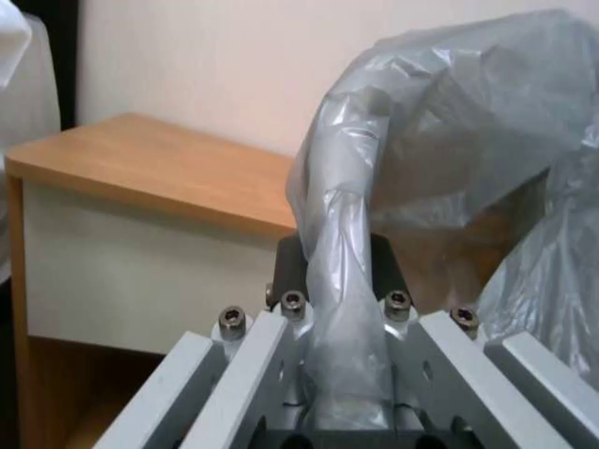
The spot at pixel (159,206) sits 12 inches from the camera.
The distance from the camera to the spot at pixel (269,65) is 24 inches.
From where the picture was taken, the spot at pixel (55,178) is about 11 inches away.
